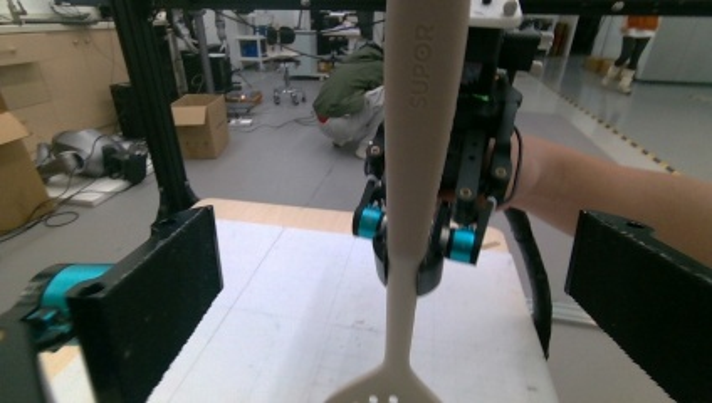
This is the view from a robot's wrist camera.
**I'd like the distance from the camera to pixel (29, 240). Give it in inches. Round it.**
66 in

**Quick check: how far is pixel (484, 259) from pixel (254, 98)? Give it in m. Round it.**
3.55 m

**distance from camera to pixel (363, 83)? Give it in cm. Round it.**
237 cm

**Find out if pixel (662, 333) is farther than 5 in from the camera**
No

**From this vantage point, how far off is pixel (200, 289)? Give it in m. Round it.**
0.08 m

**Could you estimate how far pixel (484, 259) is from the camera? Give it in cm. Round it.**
56 cm

